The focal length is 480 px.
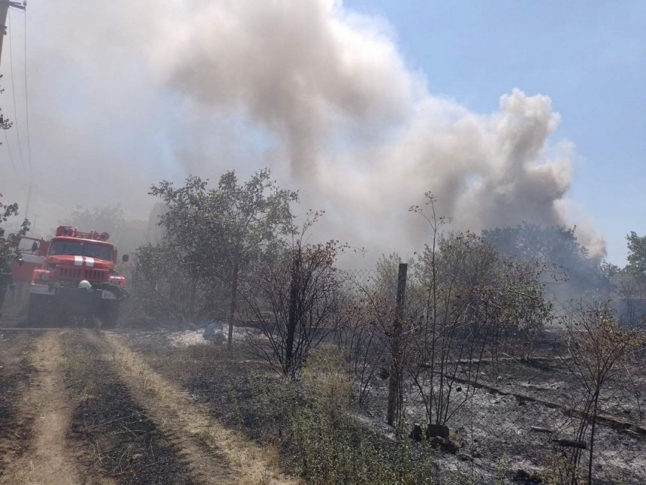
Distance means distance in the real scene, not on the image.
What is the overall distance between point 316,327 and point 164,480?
303 cm

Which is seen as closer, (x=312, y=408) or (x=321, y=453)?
(x=321, y=453)

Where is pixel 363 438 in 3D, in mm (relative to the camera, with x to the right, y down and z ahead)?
(360, 1724, 4223)

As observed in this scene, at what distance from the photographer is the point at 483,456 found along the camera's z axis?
474cm

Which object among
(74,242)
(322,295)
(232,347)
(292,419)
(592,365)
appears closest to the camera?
(592,365)

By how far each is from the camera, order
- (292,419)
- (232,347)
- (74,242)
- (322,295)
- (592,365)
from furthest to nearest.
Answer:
(74,242), (232,347), (322,295), (292,419), (592,365)

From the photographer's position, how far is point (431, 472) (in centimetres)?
381

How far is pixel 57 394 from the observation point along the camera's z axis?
655 centimetres

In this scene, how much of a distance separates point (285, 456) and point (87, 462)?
1799mm

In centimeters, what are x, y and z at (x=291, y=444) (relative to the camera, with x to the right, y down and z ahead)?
(-31, 198, 471)

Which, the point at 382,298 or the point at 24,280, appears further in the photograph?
the point at 24,280

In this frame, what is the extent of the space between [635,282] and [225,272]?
88.6 feet

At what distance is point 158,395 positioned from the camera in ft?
21.4

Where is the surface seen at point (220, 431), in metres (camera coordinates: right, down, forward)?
(-1.10, 2.03, 5.15)

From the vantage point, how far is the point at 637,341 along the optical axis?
3.30 m

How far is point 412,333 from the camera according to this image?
15.7 ft

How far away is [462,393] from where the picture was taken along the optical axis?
22.5ft

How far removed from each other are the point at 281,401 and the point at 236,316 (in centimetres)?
772

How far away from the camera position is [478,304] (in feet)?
16.9

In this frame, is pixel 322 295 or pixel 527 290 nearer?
pixel 322 295

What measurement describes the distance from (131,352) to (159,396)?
446cm

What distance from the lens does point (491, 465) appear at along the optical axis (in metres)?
4.48

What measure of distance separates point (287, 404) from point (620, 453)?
11.7ft
